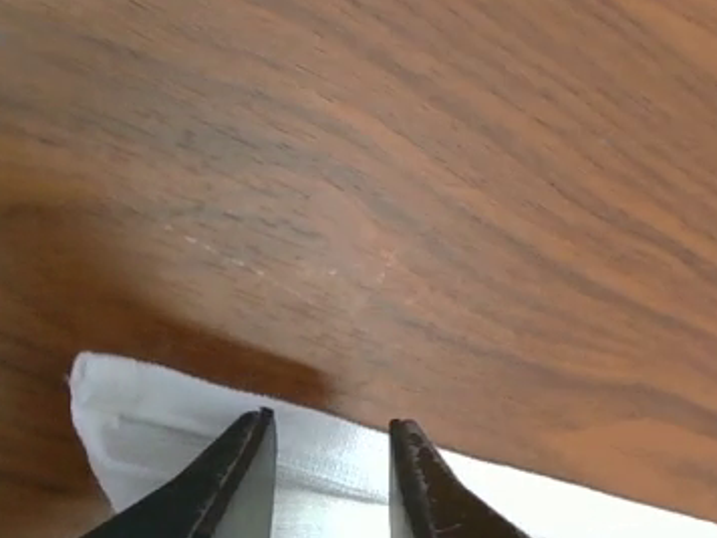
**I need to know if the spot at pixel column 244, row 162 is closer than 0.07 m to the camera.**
nope

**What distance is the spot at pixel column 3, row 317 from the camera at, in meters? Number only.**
0.134

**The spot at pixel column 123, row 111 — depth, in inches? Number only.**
5.4

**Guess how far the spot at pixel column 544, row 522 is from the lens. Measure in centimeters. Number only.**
18.9

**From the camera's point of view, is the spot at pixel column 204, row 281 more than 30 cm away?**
nope

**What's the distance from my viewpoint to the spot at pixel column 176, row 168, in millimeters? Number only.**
141

